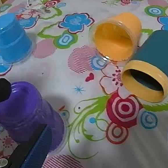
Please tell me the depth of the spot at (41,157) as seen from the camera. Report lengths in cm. 9.9
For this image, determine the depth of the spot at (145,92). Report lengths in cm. 23.9
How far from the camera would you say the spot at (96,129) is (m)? 0.221
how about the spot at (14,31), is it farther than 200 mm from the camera yes
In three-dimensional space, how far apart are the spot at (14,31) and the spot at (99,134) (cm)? 21.5
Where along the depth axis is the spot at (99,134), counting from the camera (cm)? 21.6
